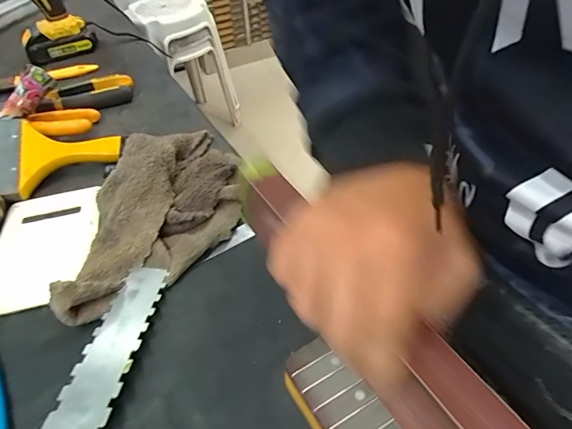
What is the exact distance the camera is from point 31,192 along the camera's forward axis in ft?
1.385

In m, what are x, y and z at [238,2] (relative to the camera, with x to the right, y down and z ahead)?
(-0.244, -1.080, 2.085)

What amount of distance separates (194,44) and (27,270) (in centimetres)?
136.9

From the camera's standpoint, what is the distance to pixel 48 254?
37.7 centimetres

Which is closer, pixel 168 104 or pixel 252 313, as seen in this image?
pixel 252 313

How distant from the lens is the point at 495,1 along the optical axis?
0.451 feet

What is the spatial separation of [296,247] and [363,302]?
5.2 cm

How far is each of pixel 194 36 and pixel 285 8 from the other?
1410 mm

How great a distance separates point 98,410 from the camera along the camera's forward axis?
0.823 feet

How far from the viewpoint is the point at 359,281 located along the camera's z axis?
0.196 meters

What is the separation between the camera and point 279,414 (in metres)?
0.259

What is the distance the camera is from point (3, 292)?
0.340 m

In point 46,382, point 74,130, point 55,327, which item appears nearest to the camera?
point 46,382

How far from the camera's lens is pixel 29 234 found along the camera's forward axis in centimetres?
38.4

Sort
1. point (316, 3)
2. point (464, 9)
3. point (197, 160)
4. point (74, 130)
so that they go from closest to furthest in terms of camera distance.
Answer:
point (464, 9) → point (316, 3) → point (197, 160) → point (74, 130)

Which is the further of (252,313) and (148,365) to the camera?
(252,313)

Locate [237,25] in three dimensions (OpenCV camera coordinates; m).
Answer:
(-0.255, -0.991, 2.149)

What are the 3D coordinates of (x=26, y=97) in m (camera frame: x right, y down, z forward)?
(-0.310, -0.140, 0.479)

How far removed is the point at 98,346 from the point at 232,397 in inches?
3.96

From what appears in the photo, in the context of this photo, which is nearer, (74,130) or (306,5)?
(306,5)

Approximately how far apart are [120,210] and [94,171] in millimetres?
131

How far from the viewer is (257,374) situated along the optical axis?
278 millimetres
